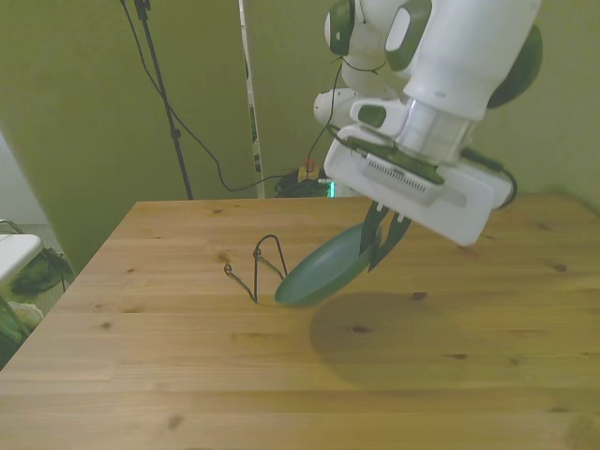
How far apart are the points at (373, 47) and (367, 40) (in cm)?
2.2
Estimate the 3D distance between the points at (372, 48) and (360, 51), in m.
0.03
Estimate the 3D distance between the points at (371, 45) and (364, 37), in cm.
2.3
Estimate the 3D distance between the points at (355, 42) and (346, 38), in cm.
2.2
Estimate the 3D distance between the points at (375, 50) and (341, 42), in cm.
7.3
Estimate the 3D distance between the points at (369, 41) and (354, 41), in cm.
3.0
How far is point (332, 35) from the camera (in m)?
0.75
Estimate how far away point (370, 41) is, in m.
0.74
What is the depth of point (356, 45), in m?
0.75
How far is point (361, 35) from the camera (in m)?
0.73
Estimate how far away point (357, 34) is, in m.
0.73
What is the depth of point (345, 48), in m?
0.76
